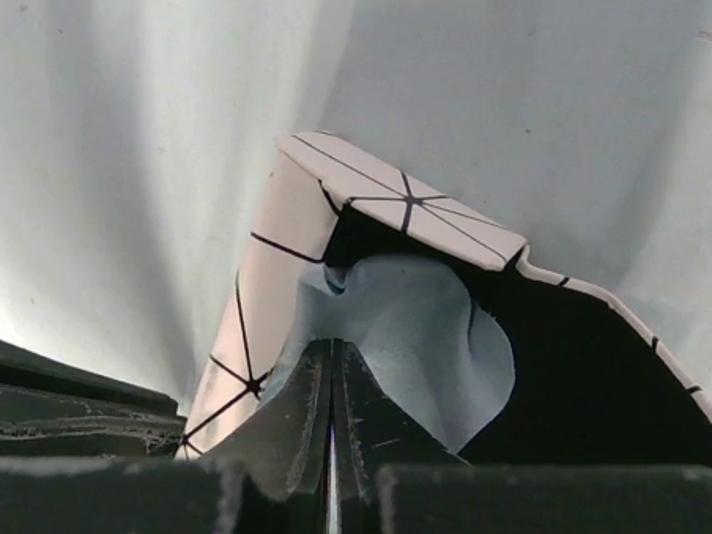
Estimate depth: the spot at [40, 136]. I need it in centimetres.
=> 19.2 centimetres
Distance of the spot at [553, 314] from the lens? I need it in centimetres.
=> 12.2 centimetres
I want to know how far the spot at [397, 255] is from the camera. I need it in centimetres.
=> 12.5 centimetres
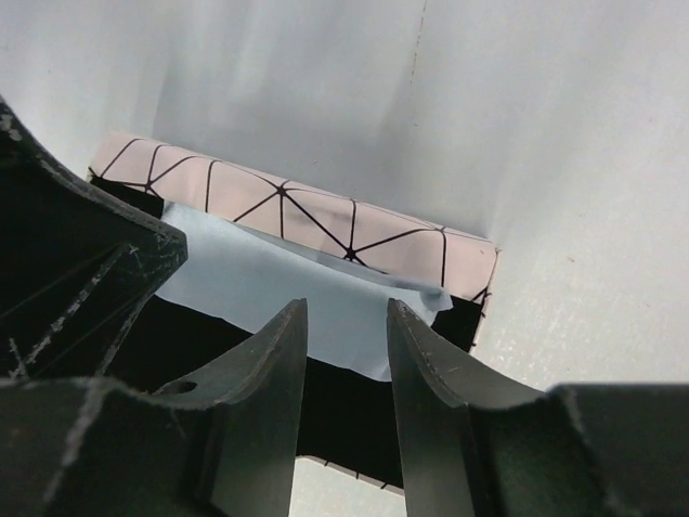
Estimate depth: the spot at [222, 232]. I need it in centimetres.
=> 19.7 centimetres
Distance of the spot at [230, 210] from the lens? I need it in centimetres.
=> 16.3 centimetres
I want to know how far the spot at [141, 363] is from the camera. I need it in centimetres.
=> 18.1 centimetres
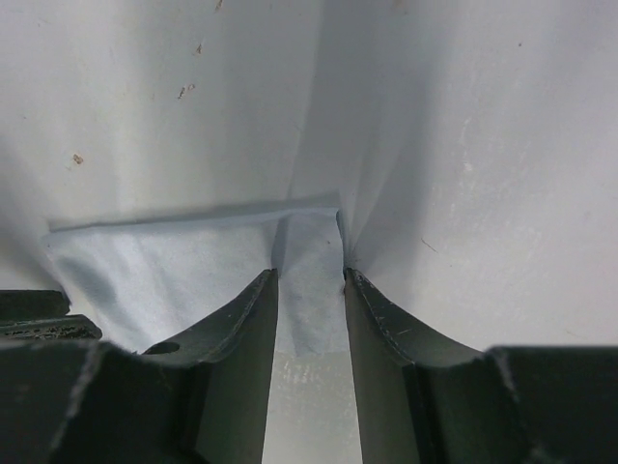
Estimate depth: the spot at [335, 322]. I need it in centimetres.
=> 16.3 centimetres
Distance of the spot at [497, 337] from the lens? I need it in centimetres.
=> 15.0 centimetres
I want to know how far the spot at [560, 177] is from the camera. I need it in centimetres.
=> 11.9 centimetres
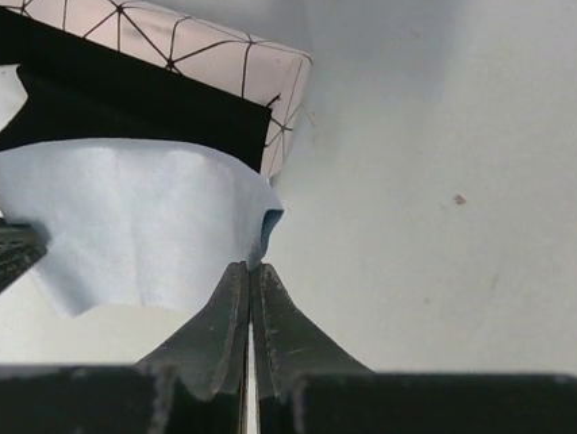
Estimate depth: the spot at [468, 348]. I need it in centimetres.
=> 23.0 centimetres
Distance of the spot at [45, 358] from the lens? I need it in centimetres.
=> 34.6 centimetres
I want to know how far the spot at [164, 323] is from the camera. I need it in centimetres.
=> 29.5 centimetres
